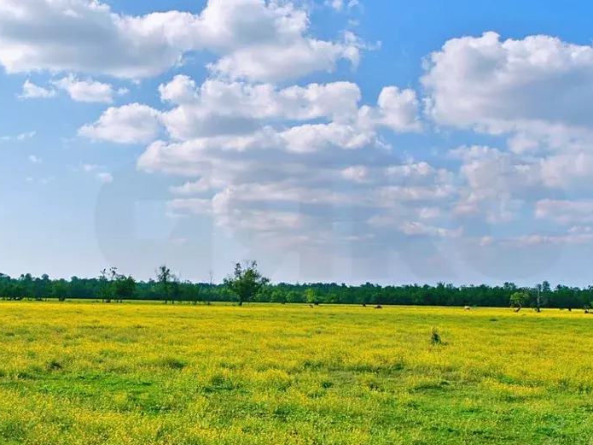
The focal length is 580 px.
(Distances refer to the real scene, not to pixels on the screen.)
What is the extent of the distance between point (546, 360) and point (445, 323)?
28.2 meters

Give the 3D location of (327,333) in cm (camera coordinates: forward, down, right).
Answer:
(3675, 707, 199)

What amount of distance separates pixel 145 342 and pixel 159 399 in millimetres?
14438

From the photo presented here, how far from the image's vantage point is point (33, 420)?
1192 centimetres

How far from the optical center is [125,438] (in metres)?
10.7

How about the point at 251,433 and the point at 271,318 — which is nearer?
the point at 251,433

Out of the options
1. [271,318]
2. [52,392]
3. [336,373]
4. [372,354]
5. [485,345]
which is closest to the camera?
[52,392]

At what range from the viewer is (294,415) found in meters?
13.5

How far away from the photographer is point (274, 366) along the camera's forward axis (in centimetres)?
2100

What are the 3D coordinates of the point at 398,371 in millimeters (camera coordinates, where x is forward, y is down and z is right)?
(21031, 5482, 3731)

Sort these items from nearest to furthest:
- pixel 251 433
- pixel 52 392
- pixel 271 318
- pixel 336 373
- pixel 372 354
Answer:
1. pixel 251 433
2. pixel 52 392
3. pixel 336 373
4. pixel 372 354
5. pixel 271 318

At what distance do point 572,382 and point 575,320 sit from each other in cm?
4901

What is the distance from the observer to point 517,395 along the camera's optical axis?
53.9 ft

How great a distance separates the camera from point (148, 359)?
21.8m

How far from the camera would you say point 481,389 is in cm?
1759

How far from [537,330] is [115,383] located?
36.7 metres

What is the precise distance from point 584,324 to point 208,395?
168 ft

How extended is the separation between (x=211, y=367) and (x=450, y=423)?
9564mm

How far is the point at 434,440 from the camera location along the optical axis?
11.6 m

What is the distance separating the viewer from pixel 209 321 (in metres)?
46.8

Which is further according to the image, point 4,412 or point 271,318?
point 271,318

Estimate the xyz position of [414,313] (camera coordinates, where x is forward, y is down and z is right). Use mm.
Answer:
(77391, 12273, 15940)

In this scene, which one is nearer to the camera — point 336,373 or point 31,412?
point 31,412
